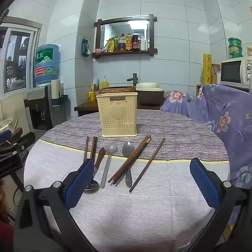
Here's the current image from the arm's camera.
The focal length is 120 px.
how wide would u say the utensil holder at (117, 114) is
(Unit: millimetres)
From the image, the width of the utensil holder at (117, 114) is estimated at 132 mm.

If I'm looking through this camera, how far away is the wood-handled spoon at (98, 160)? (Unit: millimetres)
The estimated depth of the wood-handled spoon at (98, 160) from the camera is 295 mm.

